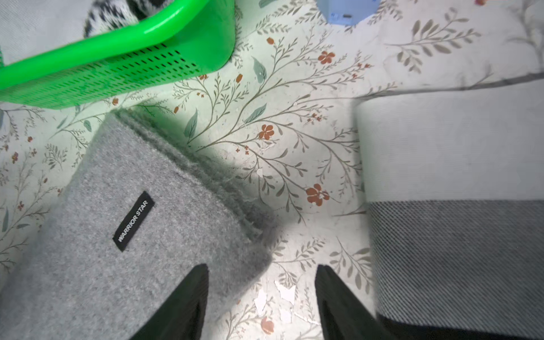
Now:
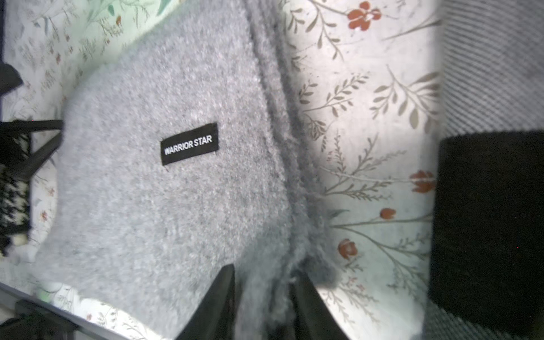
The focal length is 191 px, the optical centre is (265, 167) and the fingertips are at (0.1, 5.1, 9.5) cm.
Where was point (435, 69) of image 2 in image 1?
[367, 246]
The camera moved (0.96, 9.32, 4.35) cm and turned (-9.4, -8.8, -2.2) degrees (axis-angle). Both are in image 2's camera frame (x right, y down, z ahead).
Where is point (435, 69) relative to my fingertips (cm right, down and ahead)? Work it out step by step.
Same point in image 1: (367, 246)
Lens distortion: small, but non-square pixels can throw off triangulation
Depth by eye ≈ 11.1 cm
Right of the camera ≈ 9.9 cm
Down from the camera ≈ -5.3 cm
Offset = (right, down, depth) - fingertips = (9.9, -5.3, 11.1) - (0.1, 5.1, 9.5) = (9.8, -10.4, 1.6) cm
Is that point where the fingertips would close? no
